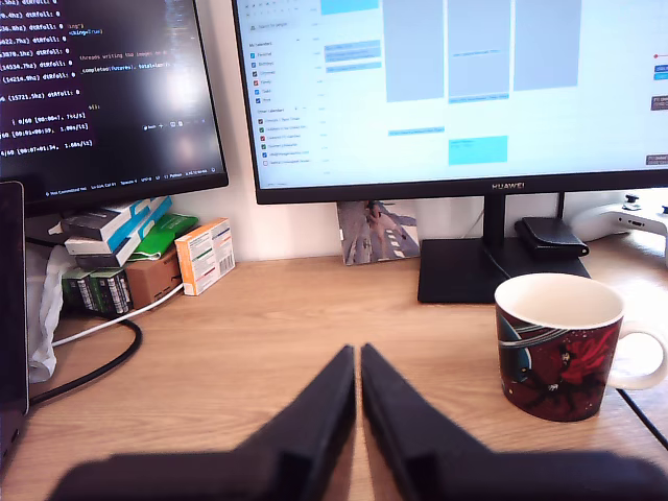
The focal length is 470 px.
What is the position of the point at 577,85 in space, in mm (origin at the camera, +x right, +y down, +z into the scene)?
(219, -150, 433)

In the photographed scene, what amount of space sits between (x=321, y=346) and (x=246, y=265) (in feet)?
0.823

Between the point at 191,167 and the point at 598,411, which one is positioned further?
the point at 191,167

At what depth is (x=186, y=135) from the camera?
0.555 metres

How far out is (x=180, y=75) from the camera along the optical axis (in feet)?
1.755

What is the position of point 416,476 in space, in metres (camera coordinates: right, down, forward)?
(0.011, 0.032, 0.067)

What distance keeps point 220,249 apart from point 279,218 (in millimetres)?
89

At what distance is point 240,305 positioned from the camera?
0.544 meters

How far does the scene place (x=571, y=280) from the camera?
35.2 centimetres

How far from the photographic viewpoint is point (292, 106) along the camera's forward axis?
49.2 centimetres

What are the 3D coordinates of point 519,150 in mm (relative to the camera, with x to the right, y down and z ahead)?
(178, -97, 464)

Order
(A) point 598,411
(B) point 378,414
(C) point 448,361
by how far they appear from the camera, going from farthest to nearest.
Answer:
(C) point 448,361 → (A) point 598,411 → (B) point 378,414

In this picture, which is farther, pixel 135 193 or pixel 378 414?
pixel 135 193

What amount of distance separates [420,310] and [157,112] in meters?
0.365

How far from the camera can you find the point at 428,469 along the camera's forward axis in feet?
0.198

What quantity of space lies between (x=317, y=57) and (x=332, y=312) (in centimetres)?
26.0

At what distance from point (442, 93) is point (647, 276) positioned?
291mm

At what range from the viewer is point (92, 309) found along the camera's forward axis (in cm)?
55.2

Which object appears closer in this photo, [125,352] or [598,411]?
[598,411]

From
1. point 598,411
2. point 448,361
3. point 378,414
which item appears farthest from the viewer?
point 448,361

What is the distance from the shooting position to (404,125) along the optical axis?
477 mm

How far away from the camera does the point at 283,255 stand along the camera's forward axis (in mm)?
667

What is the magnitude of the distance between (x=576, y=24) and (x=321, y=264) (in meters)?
0.384
